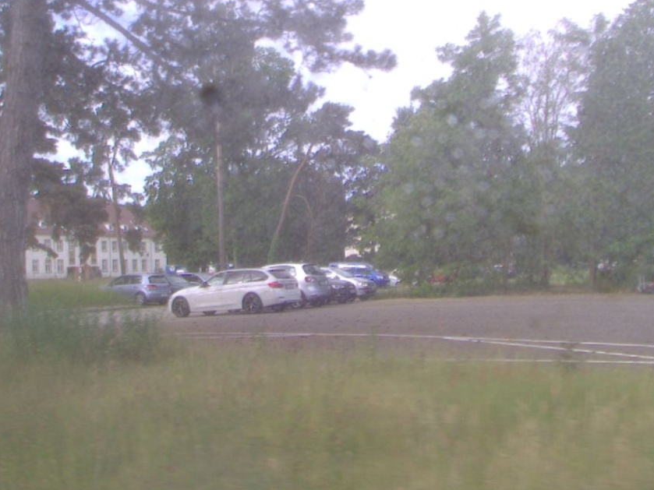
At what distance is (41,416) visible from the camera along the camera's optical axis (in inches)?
226

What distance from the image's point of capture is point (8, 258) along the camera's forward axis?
450 inches

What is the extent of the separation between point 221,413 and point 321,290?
67.0ft

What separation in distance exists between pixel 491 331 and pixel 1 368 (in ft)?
26.9

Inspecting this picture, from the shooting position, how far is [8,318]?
910 cm

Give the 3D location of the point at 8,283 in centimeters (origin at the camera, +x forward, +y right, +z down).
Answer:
(1135, -481, 57)

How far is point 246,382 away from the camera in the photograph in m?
7.11

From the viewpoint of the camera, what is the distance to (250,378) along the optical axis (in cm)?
682

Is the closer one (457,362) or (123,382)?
(123,382)

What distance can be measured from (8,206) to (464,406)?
27.6 ft

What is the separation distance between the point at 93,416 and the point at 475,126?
25.0 metres

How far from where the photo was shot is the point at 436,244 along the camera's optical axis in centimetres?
2789

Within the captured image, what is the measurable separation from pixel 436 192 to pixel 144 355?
22382mm

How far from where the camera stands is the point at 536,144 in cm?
3215

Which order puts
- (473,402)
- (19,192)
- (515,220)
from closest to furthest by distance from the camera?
(473,402)
(19,192)
(515,220)

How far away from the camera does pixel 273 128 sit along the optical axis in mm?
16599

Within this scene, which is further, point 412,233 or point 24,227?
point 412,233

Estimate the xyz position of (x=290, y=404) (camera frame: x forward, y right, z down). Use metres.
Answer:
(5.73, -0.28, 1.16)

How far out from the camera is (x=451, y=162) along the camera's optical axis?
1236 inches

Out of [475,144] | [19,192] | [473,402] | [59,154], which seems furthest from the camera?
[59,154]

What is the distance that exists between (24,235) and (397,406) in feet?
25.7

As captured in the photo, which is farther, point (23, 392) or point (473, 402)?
point (23, 392)

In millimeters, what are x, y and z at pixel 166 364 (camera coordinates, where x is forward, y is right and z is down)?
(8200, -1752, 1259)
